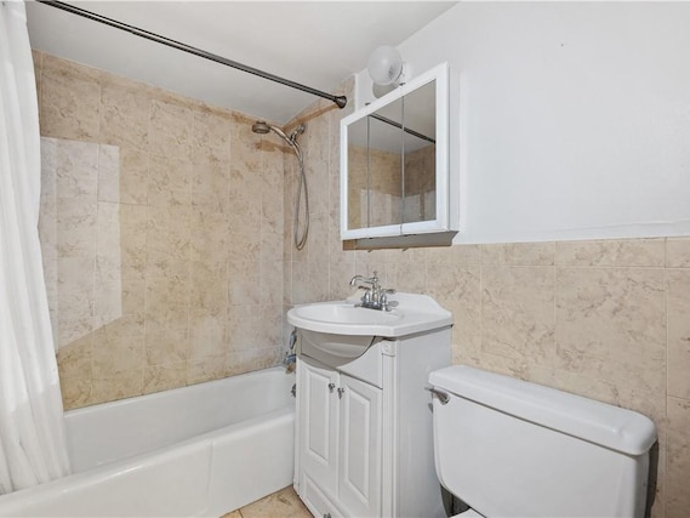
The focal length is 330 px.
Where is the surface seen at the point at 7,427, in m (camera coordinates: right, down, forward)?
(-1.16, 0.58, 1.13)

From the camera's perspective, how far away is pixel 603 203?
938 mm

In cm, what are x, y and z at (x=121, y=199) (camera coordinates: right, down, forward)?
(-122, -33, 180)

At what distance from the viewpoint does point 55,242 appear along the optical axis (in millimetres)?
1637

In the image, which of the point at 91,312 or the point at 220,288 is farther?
the point at 220,288

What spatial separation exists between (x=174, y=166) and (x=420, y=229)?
152 cm

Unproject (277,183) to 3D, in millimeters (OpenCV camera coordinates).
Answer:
(-488, -541, 2387)

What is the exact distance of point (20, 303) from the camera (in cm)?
115

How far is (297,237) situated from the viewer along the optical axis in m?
2.26

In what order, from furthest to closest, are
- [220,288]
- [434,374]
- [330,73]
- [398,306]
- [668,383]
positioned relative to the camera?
[220,288], [330,73], [398,306], [434,374], [668,383]

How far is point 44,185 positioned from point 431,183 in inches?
72.0

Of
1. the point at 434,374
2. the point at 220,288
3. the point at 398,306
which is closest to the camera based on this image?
the point at 434,374

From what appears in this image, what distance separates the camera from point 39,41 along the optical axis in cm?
153

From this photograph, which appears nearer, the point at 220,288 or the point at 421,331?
the point at 421,331

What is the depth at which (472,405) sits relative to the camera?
1.04 m

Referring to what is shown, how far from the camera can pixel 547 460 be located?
34.3 inches

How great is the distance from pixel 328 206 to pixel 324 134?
0.45 metres

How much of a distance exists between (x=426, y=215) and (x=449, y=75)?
52cm

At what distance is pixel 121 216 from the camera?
5.92 ft

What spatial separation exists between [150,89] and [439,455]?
2299mm

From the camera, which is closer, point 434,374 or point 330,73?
point 434,374

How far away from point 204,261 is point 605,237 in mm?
1977

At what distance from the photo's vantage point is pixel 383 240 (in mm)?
1626
